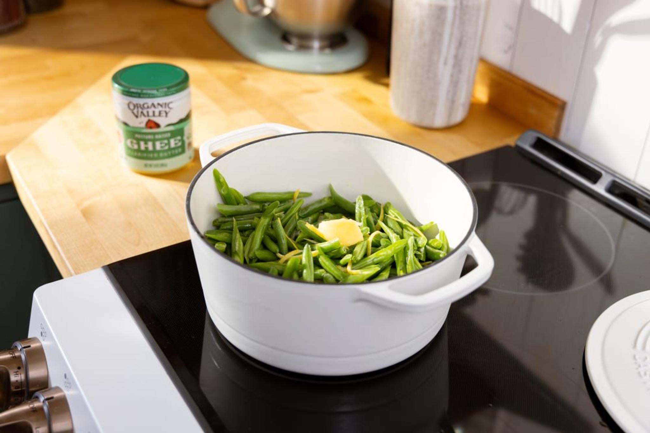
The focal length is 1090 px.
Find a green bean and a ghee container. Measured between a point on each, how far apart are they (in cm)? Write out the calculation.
Green bean: pixel (275, 196), depth ≈ 97.5 cm
Ghee container: pixel (154, 117), depth ≈ 110.5 cm
Difference across the image ≈ 15.2 cm
Depth difference = 110.5 − 97.5 = 13.0 cm
Distance = √(difference across the image² + depth difference²) = √(15.2² + 13.0²) = 20.0 cm
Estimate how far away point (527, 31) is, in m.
1.223
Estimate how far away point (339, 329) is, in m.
0.820
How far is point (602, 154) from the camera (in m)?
1.168
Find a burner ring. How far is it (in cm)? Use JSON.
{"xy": [565, 237], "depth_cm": 106.6}
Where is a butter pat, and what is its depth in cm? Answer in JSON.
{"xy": [342, 231], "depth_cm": 91.4}
